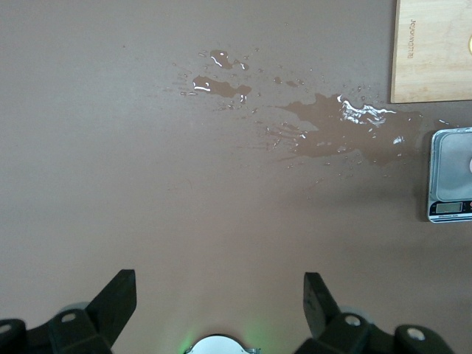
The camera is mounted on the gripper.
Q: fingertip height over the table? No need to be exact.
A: 47 centimeters.
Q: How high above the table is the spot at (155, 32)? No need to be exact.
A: 0 centimeters.
